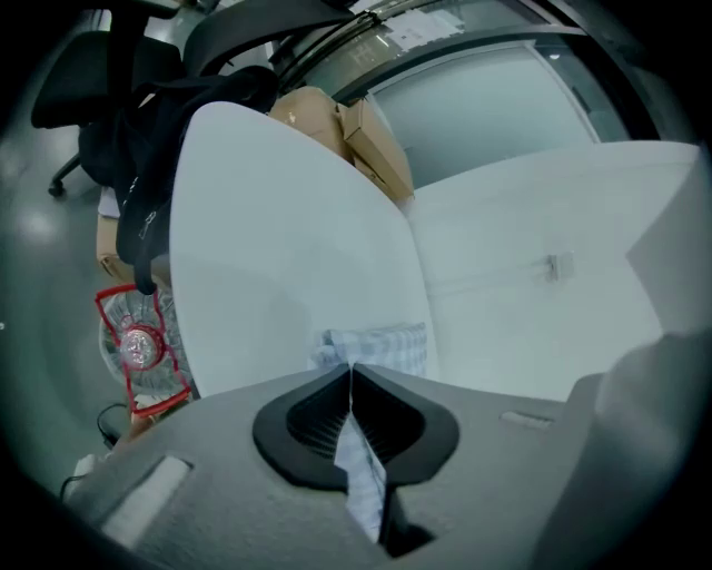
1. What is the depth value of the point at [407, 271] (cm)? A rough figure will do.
About 41cm
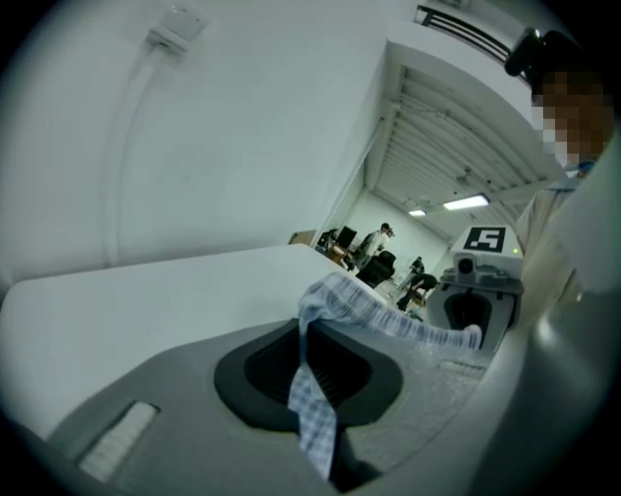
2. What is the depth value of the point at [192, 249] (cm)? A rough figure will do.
About 42cm
